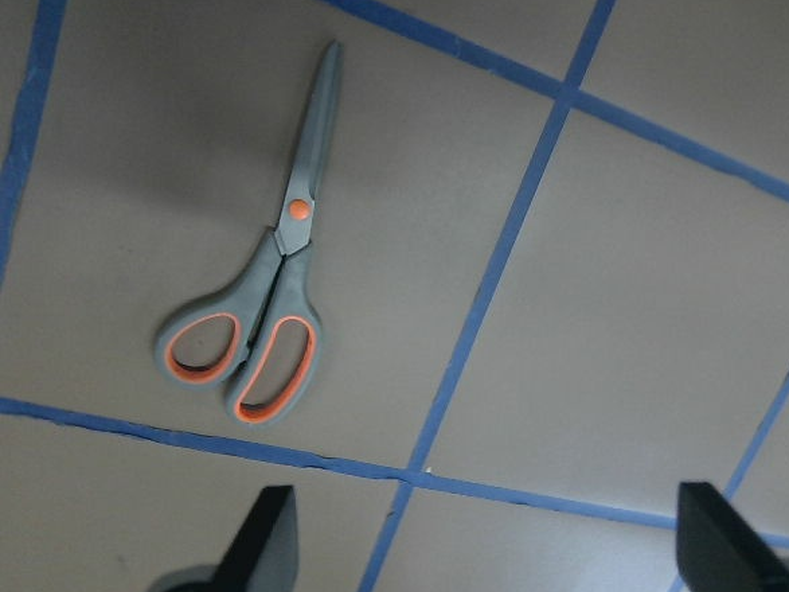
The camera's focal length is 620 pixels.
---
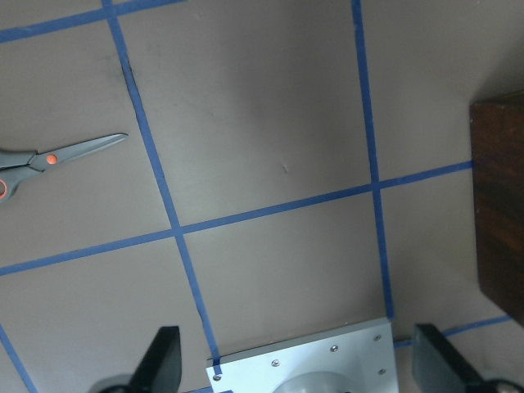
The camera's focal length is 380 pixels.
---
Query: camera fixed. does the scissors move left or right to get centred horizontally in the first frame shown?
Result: right
